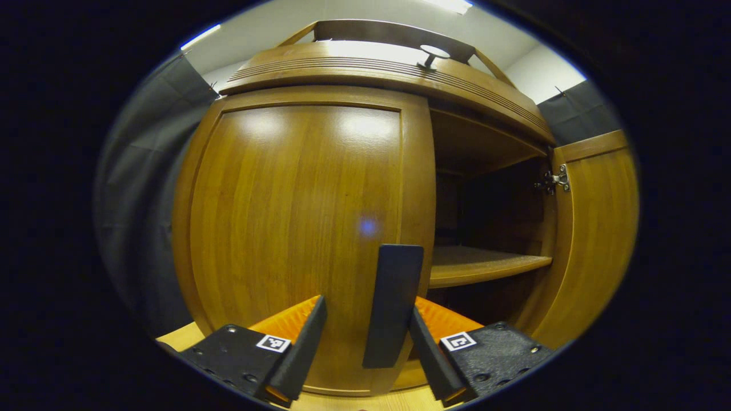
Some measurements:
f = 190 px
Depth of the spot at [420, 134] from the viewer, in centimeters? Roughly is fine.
Depth: 15 centimeters.

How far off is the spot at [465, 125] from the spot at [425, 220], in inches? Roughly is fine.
I'd say 7 inches.

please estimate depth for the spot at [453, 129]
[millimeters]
Maybe 214 millimeters.

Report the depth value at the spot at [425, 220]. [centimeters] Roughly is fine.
The camera is 15 centimeters from the spot at [425, 220].

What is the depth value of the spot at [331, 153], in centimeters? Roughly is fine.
Approximately 15 centimeters.

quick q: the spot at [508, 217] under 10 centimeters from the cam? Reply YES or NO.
NO

